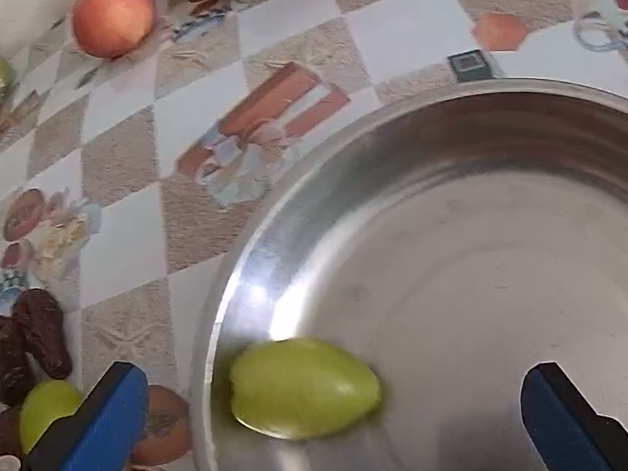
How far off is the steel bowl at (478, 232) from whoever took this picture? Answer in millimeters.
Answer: 187 millimeters
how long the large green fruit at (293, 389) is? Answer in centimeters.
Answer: 5.1 centimeters
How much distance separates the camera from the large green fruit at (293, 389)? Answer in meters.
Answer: 0.151 meters
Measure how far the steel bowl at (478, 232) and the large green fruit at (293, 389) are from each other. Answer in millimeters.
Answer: 96 millimeters
